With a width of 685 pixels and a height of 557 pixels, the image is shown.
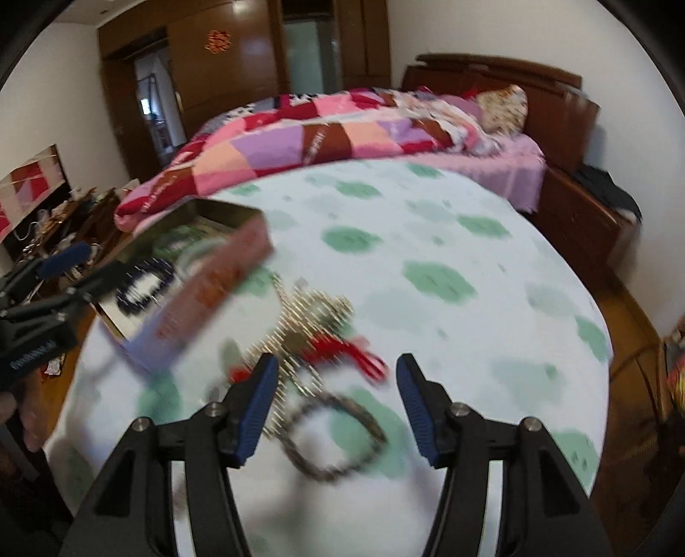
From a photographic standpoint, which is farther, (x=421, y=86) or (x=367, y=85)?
(x=367, y=85)

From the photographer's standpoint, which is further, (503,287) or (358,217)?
(358,217)

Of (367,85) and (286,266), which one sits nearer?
(286,266)

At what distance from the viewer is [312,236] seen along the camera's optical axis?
30.2 centimetres

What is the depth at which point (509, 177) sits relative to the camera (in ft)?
3.037

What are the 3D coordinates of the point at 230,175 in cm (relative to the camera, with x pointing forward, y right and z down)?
(76.9, -34.8, -39.2)

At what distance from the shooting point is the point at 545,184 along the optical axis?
3.109 feet

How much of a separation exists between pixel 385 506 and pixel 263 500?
73 mm

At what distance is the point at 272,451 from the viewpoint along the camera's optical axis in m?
0.144

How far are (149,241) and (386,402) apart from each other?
1.089 feet

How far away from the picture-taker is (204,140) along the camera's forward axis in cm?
114.9

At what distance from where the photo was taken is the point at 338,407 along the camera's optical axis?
0.164 meters

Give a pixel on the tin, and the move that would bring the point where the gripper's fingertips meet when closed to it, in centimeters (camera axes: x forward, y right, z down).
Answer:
[206,278], offset (8.6, -11.6, -4.9)

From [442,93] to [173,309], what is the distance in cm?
238.3

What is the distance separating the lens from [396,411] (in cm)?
15.8

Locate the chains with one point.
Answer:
[308,317]

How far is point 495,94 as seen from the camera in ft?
3.337

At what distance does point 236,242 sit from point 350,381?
6.52 inches

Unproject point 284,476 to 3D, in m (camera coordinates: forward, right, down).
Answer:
(0.132, -0.031, 0.114)
